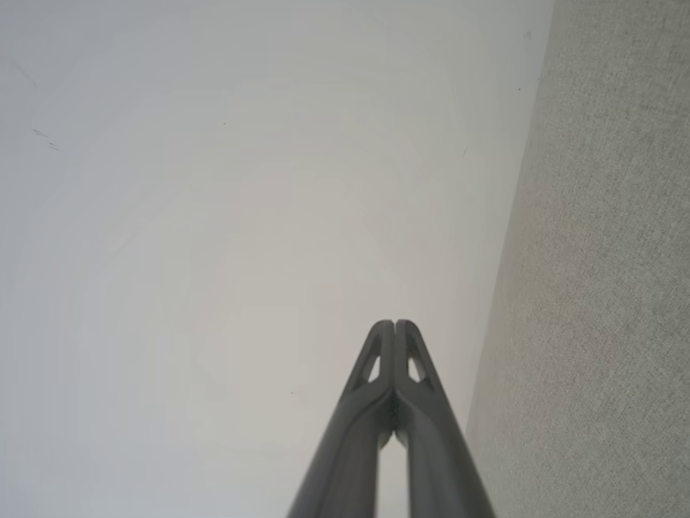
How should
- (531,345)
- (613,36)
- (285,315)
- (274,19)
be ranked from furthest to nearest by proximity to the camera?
(285,315), (274,19), (531,345), (613,36)

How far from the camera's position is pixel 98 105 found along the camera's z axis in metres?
0.482

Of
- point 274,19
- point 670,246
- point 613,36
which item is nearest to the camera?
point 670,246

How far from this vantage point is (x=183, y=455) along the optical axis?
0.730 meters

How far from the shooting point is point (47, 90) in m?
0.474

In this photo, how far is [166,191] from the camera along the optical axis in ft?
1.742

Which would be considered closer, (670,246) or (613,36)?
(670,246)

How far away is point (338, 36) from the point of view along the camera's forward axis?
46.7cm

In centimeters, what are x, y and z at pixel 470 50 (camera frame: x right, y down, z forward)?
(15.8, -26.2, 47.2)

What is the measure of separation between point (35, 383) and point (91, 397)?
0.279 feet

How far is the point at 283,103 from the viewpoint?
495 millimetres

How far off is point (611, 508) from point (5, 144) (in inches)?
27.17

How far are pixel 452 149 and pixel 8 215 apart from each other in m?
0.587

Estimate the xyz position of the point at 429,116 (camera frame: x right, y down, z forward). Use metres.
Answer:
(0.110, -0.186, 0.499)

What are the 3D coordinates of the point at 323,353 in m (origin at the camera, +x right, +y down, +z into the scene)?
(-0.033, 0.154, 0.637)

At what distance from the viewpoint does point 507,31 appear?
463mm

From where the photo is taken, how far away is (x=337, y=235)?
558 mm

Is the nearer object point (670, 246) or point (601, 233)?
point (670, 246)

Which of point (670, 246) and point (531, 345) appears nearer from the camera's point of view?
point (670, 246)

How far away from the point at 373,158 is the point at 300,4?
195 millimetres

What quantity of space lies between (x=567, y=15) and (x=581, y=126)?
0.311ft

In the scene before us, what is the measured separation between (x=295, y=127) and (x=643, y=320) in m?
0.441

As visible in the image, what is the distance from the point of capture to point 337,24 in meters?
0.462
